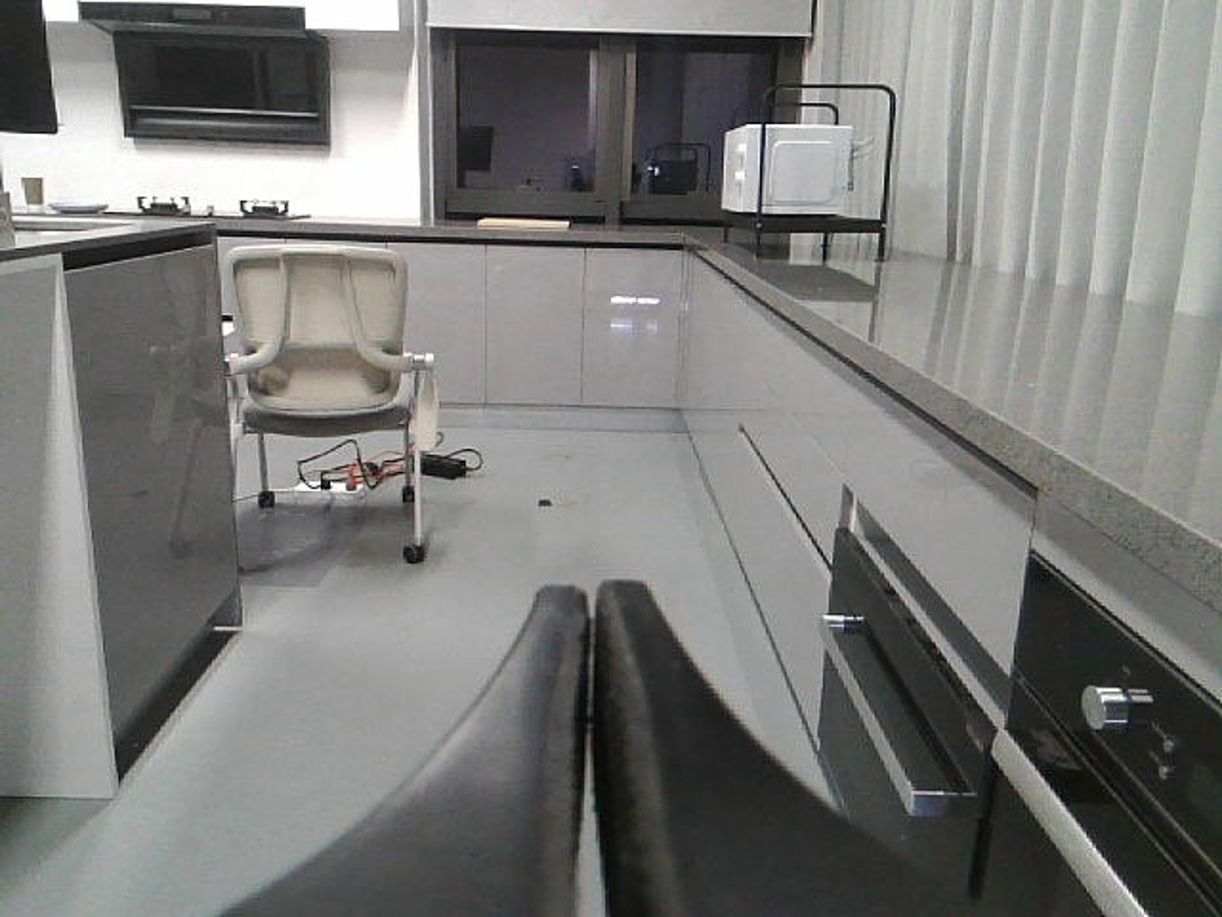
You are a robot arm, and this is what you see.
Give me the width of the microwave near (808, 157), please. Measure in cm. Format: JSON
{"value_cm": 23.4}
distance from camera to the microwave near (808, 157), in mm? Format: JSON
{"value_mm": 2608}
